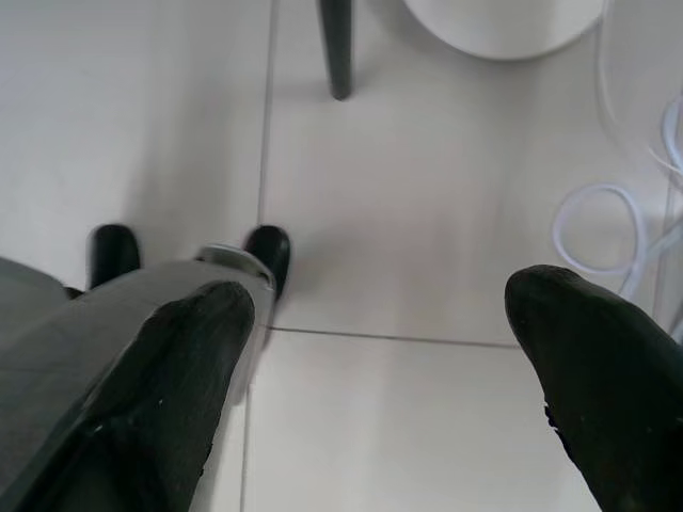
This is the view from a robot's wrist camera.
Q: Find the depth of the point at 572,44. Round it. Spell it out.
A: Fifty-nine centimetres.
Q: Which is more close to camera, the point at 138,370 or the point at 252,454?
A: The point at 138,370.
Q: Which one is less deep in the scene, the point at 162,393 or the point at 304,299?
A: The point at 162,393.
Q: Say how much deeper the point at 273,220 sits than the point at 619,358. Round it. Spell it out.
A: Fifty-three centimetres.
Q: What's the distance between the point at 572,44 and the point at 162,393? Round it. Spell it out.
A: Seventy centimetres.
